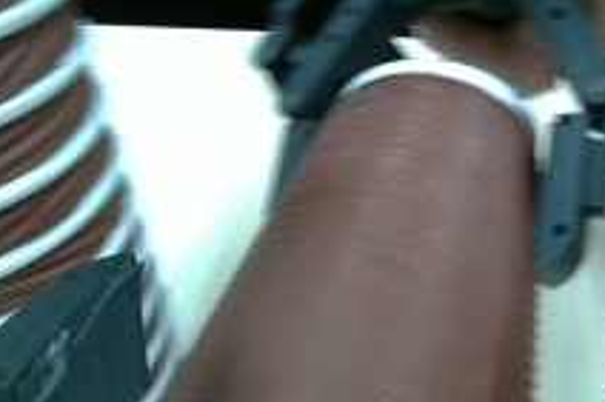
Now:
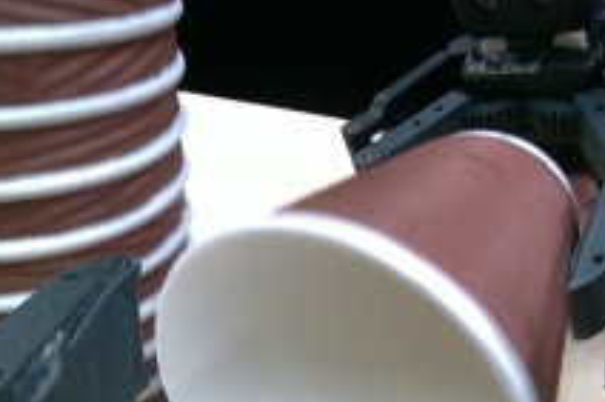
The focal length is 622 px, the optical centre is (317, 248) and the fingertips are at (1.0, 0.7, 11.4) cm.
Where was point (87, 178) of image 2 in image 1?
[2, 198]
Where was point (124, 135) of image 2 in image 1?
[34, 142]
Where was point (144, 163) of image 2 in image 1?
[66, 165]
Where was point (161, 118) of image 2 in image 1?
[73, 111]
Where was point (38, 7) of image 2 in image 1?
out of view
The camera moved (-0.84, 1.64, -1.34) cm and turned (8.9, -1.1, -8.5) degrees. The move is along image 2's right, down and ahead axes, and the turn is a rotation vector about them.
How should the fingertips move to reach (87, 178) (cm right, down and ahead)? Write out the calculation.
Match in image 1: (2, 198)
Lens distortion: small
Corrected for the turn = (2, 198) rotated by (-8.9, 1.1, 8.5) degrees = (22, 250)
Shift in y = 250 - 178 = 72 px
Pixels from centre = 250 - 248 = 2 px
Depth = (focal length * move down - pixels from centre * move ahead) / shift = (622 * 1.64 - 2 * (-1.34)) / 72 = (1020.08 - (-2.68)) / 72 = 1022.76 / 72 = 14.2 cm
Right of the camera = (x - centre x) * depth / focal length = (87 - 317) * 14.2 / 622 = -5.3 cm
Down from the camera = (y - centre y) * depth / focal length = (178 - 248) * 14.2 / 622 = -1.6 cm
Offset = (right, down, depth) - fingertips = (-5.3, -1.6, 14.2) - (1.0, 0.7, 11.4) = (-6.3, -2.3, 2.8) cm
Between the fingers? no
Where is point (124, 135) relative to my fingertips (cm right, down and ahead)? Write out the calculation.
Match in image 1: (34, 142)
Lens distortion: small
Corrected for the turn = (34, 142) rotated by (-8.9, 1.1, 8.5) degrees = (65, 201)
Shift in y = 201 - 135 = 66 px
Pixels from centre = 201 - 248 = -47 px
Depth = (focal length * move down - pixels from centre * move ahead) / shift = (622 * 1.64 - (-47) * (-1.34)) / 66 = (1020.08 - 62.98) / 66 = 957.1 / 66 = 14.5 cm
Right of the camera = (x - centre x) * depth / focal length = (124 - 317) * 14.5 / 622 = -4.5 cm
Down from the camera = (y - centre y) * depth / focal length = (135 - 248) * 14.5 / 622 = -2.6 cm
Offset = (right, down, depth) - fingertips = (-4.5, -2.6, 14.5) - (1.0, 0.7, 11.4) = (-5.5, -3.3, 3.1) cm
Between the fingers? no
